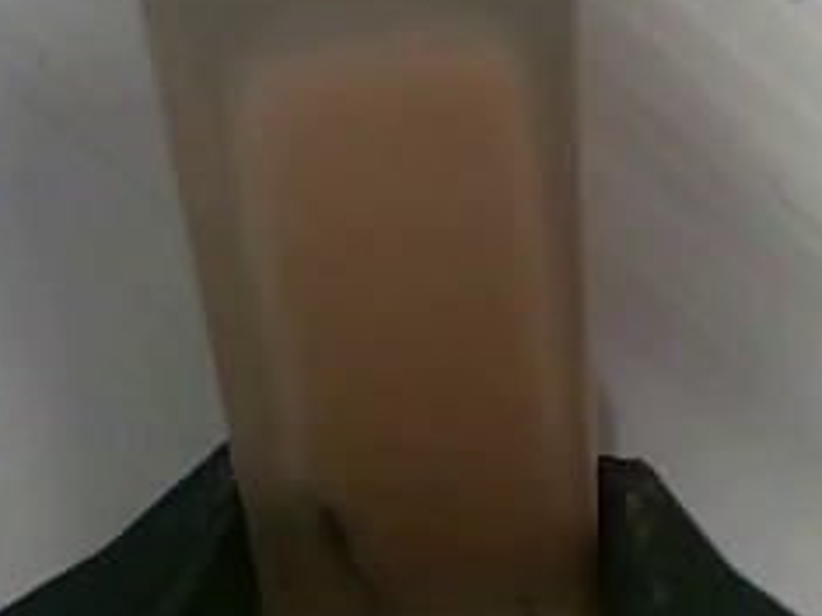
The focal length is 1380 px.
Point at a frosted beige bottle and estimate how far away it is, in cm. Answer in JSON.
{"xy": [362, 40], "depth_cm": 9.7}
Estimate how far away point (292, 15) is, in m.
0.097
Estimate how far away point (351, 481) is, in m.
0.110
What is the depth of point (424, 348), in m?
0.104
